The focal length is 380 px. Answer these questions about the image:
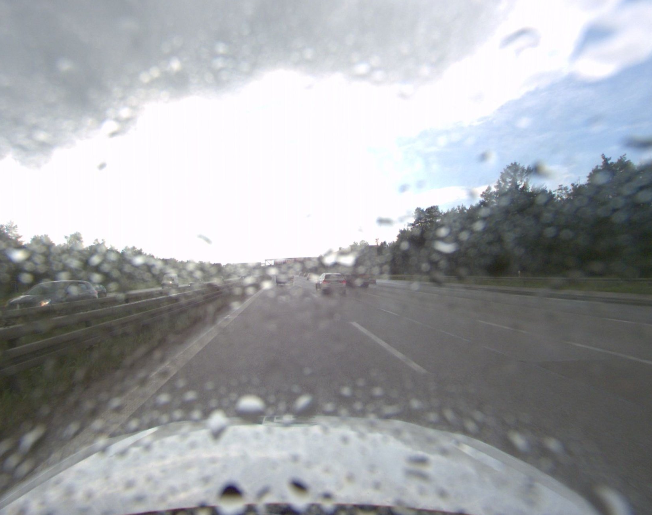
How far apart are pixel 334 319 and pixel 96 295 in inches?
296

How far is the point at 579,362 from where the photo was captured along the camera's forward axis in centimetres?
647

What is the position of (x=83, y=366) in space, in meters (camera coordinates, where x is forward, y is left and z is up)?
(5.14, 3.54, -1.57)

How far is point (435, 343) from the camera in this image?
784 cm

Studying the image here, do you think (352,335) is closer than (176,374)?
No

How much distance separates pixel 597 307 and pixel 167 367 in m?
14.9

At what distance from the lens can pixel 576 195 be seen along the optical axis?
5654cm

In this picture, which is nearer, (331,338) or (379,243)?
(331,338)

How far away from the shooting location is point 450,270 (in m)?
77.6

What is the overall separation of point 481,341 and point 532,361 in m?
1.70

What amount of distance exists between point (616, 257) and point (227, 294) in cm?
4786

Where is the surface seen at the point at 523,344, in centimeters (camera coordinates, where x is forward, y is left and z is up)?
(782, -367, -164)

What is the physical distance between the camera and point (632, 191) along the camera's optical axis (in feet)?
128

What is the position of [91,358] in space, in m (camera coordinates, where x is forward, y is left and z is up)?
(5.45, 3.61, -1.53)

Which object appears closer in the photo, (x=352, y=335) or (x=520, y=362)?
(x=520, y=362)

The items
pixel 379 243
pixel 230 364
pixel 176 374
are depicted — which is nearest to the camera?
pixel 176 374

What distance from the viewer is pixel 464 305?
16.4 meters

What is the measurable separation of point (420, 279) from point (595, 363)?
2440 inches

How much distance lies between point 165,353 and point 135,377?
149 centimetres

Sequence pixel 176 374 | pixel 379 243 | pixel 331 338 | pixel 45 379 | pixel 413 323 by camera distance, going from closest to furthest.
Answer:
1. pixel 45 379
2. pixel 176 374
3. pixel 331 338
4. pixel 413 323
5. pixel 379 243

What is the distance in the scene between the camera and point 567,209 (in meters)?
50.5

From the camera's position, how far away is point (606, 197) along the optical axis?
41017 mm

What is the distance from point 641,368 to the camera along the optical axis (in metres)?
6.00
